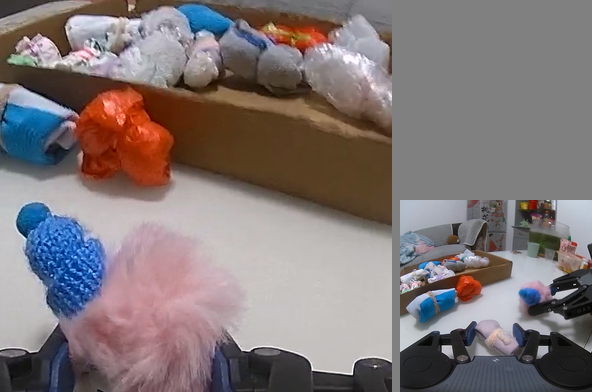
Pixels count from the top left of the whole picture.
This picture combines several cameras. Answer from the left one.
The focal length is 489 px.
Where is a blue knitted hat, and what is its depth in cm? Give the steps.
Location: (67, 262)
Endpoints: (30, 270), (97, 238)
Size in pixels = sqrt((97 - 30)^2 + (270 - 238)^2) = 74 px
Physical size: about 2.1 cm
Distance from the camera = focal length * physical size / size in pixels = 489 * 2.1 / 74 = 13.9 cm
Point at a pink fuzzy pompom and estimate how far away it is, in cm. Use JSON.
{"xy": [165, 321], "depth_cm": 11.4}
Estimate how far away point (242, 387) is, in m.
0.10
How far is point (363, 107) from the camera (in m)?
0.29
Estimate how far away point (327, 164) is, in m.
0.22
